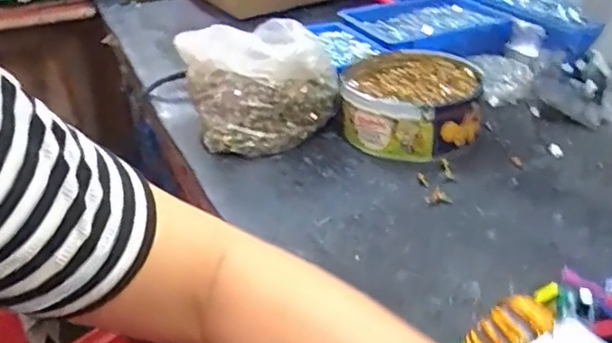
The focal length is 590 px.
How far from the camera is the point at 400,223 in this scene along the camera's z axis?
1.619 ft

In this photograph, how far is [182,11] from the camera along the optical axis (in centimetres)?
111.5

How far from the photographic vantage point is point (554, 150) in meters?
0.562

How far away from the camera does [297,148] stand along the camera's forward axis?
23.95 inches

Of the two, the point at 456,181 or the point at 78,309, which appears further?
the point at 456,181

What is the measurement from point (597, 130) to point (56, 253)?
553 mm

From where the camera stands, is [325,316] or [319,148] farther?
[319,148]

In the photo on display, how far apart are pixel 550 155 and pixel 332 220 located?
0.236m

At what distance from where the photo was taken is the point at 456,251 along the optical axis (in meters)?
0.455

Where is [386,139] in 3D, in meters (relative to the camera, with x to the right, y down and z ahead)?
(0.078, -0.031, 0.563)

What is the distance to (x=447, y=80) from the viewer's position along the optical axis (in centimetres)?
61.8

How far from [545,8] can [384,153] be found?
1.118ft

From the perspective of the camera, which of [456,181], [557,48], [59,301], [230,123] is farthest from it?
[557,48]

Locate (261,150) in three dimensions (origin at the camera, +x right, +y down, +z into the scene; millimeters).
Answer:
(-43, -22, 603)

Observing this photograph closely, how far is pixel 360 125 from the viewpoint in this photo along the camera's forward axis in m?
0.587

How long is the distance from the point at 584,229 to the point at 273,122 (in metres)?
0.309

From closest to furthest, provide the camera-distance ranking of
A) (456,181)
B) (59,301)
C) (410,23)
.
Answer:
(59,301), (456,181), (410,23)

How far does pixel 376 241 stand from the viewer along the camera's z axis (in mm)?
474

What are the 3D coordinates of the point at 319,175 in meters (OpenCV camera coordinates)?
(0.014, 0.004, 0.566)

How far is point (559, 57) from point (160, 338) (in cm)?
56.2

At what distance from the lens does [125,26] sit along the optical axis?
97.8cm

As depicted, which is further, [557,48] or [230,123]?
[557,48]

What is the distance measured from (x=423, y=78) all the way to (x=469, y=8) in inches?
10.27
